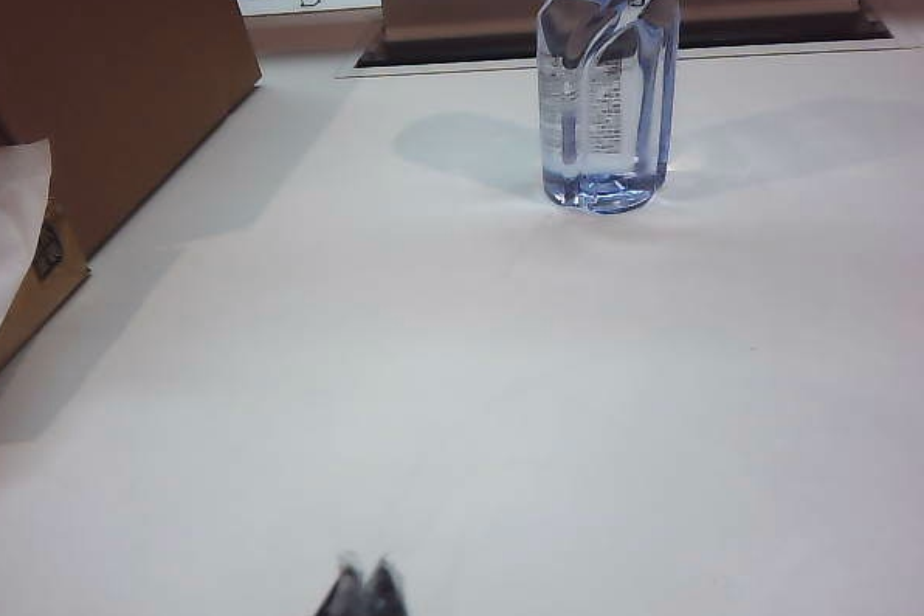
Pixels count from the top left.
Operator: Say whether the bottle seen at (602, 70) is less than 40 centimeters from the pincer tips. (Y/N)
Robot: Y.
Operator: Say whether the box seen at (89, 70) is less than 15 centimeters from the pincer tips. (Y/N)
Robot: N.
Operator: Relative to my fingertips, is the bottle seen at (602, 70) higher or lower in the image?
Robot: Higher.
